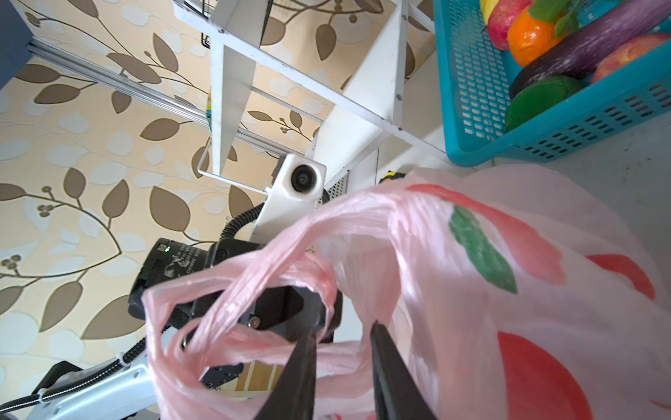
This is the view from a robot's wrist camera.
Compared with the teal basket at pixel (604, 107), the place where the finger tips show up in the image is lower.
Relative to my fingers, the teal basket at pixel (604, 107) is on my right.
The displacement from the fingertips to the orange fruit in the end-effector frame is 20.4 cm right, 12.2 cm up and 23.4 cm forward.
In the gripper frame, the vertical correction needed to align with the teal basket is 7.3 cm up.
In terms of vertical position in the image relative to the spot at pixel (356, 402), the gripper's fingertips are further up.
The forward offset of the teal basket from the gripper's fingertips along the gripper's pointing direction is 8.8 cm.
